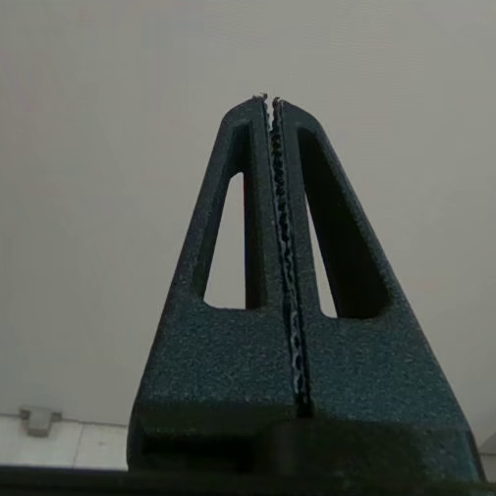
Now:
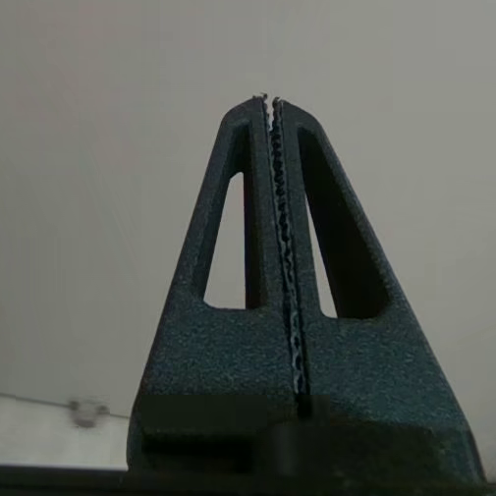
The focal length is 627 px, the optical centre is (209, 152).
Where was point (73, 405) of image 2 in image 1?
[23, 413]
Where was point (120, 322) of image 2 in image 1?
[69, 313]
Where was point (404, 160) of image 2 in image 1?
[371, 107]
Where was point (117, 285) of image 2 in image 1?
[63, 270]
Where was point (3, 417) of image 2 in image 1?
out of view
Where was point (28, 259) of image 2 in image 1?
out of view
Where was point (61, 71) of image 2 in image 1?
out of view
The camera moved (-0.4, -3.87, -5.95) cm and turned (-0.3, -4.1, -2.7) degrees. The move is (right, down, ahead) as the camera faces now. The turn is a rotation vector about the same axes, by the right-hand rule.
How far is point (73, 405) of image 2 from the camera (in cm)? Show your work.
In image 1: (23, 413)
Lens distortion: small
Without the rotation = (23, 413) rotated by (0.3, 4.1, 2.7) degrees = (60, 396)
Disparity in x = 60 - 73 = -13 px
Pixels from centre = 60 - 209 = -149 px
Depth = (focal length * move right - pixels from centre * move ahead) / disparity = (627 * (-0.4) - (-149) * (-5.95)) / (-13) = (-250.8 - 886.55) / (-13) = -1137.35 / (-13) = 87.5 cm
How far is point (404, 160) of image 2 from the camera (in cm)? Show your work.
In image 1: (371, 107)
Lens distortion: small
Without the rotation = (371, 107) rotated by (0.3, 4.1, 2.7) degrees = (422, 112)
Disparity in y = 112 - 160 = -48 px
Pixels from centre = 112 - 152 = -40 px
Depth = (focal length * move down - pixels from centre * move ahead) / disparity = (627 * (-3.87) - (-40) * (-5.95)) / (-48) = (-2426.49 - 238) / (-48) = -2664.49 / (-48) = 55.5 cm
